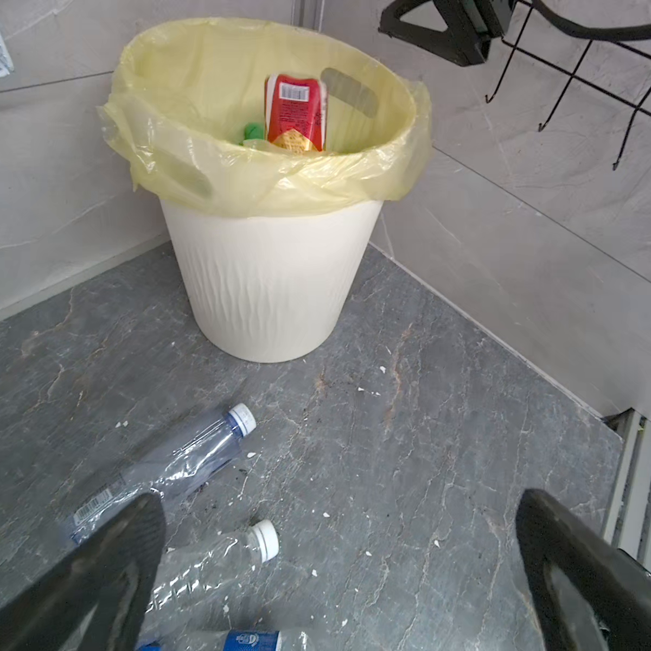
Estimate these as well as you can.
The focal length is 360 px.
(1) Does the bin @ (272,213) sit on the left-hand side of the gripper in this picture? (yes/no)
Solution: yes
(2) For the hand to aim right at the bin @ (272,213), up or down according to its camera? Reply in plain English.
Solution: From the wrist cam's viewpoint, getting the tool on the bin @ (272,213) means going up.
(3) The bin @ (272,213): still ahead of the fingertips after they advance 33 cm in the direction they face? (yes/no)
Solution: no
